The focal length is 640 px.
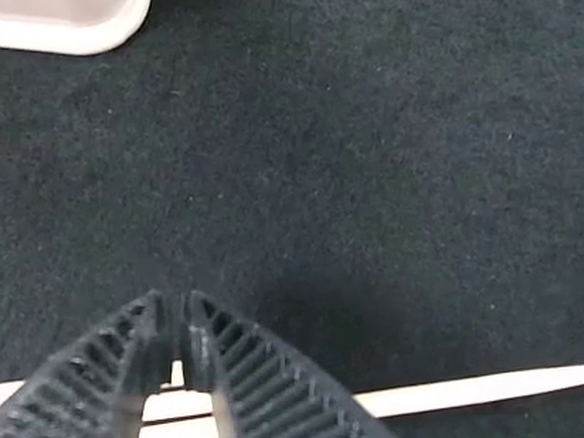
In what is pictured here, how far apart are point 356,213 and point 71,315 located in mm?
75

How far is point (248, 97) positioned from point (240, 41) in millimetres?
16

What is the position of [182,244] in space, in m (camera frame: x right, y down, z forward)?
(-0.027, 0.006, 0.159)

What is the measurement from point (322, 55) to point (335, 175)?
0.034 metres

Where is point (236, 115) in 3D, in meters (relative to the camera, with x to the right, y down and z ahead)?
(-0.015, -0.027, 0.169)

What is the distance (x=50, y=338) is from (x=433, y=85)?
0.118 metres

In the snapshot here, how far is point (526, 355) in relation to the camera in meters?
0.163

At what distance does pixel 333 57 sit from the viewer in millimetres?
177

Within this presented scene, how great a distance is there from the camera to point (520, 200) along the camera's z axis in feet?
0.567

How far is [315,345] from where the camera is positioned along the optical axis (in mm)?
157

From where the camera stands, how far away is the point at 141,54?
0.171 m

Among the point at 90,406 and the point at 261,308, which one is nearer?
the point at 90,406

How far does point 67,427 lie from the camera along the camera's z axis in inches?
3.59

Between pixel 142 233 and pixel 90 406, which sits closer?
pixel 90 406

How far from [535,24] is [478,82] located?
0.081ft

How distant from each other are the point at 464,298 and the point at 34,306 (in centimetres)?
10.5

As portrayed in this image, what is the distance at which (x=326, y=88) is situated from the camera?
0.573ft

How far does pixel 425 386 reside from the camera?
0.158 metres

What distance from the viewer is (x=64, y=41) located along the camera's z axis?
0.541ft

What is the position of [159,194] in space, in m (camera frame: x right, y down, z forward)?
(-0.034, -0.006, 0.161)
